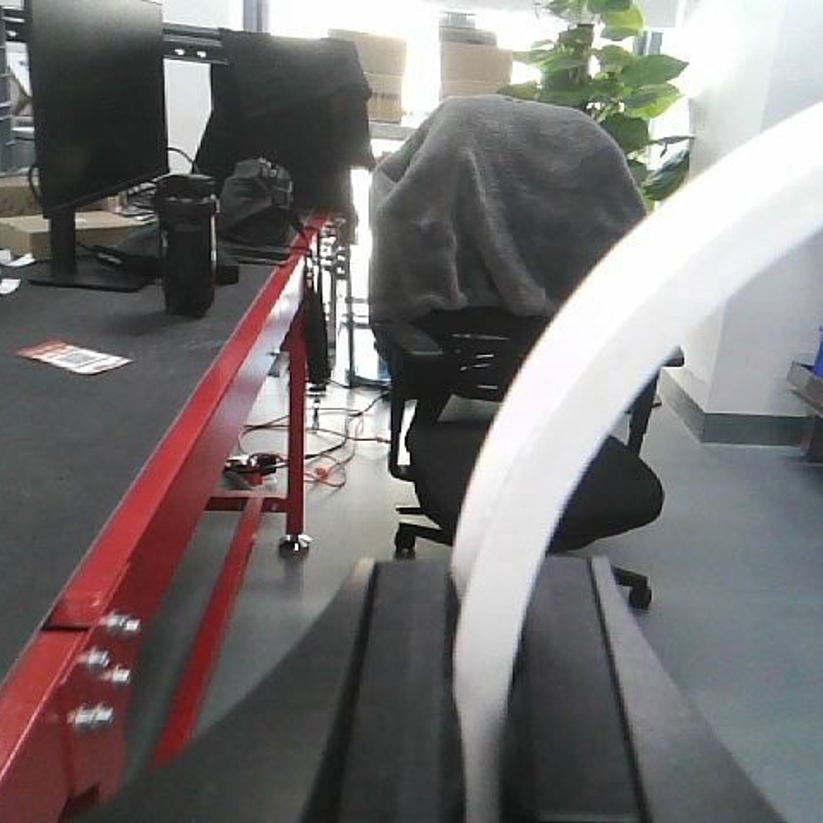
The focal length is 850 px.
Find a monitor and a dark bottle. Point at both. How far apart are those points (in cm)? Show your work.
Monitor: at (95, 102), depth ≈ 128.2 cm
Dark bottle: at (186, 242), depth ≈ 123.1 cm
Gap across the image ≈ 26.7 cm
Depth gap = 128.2 - 123.1 = 5.1 cm
Straight-line distance = sqrt(gap across the image^2 + depth gap^2) = sqrt(26.7^2 + 5.1^2) = 27.2 cm
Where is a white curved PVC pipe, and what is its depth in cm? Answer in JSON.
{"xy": [623, 328], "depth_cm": 8.2}
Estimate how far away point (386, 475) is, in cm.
244.4
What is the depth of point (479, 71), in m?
2.87
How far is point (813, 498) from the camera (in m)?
2.53
